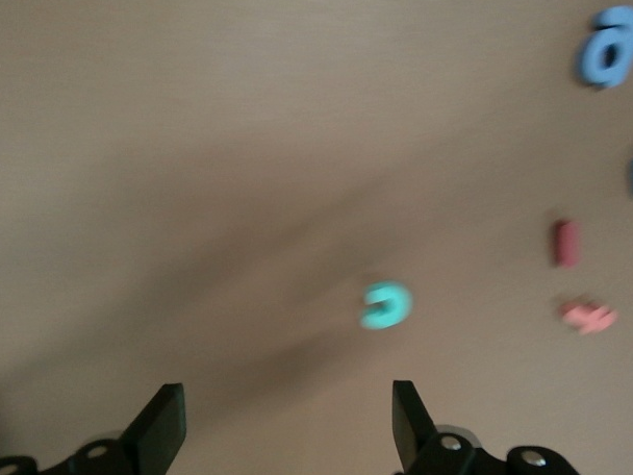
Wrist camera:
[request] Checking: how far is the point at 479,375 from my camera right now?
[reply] The camera is 25.5 centimeters from the point at 479,375.
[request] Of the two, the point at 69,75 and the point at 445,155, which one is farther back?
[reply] The point at 445,155 is deeper.
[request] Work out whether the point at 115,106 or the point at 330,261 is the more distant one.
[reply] Looks like the point at 330,261.
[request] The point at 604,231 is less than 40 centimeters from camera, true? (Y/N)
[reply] Y
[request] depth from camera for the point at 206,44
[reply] Approximately 17.6 centimeters.
